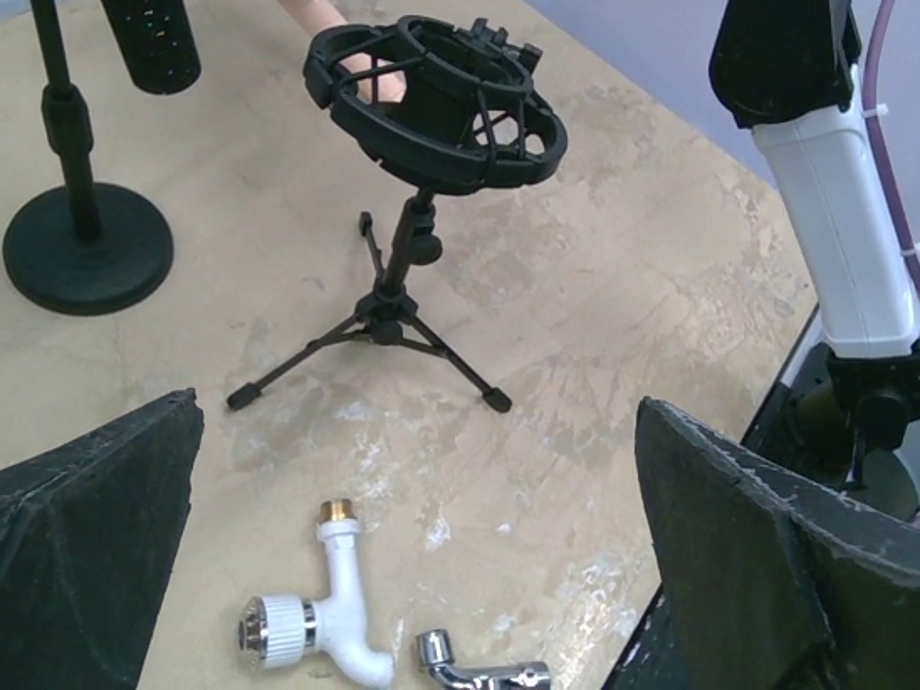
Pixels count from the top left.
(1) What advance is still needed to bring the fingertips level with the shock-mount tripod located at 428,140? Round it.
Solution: Approx. 10 centimeters.
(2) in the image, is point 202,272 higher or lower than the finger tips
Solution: Higher.
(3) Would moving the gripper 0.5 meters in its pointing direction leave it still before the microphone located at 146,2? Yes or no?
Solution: No.
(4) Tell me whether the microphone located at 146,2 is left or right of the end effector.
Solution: Left.
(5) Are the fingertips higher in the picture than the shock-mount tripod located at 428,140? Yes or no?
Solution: No.
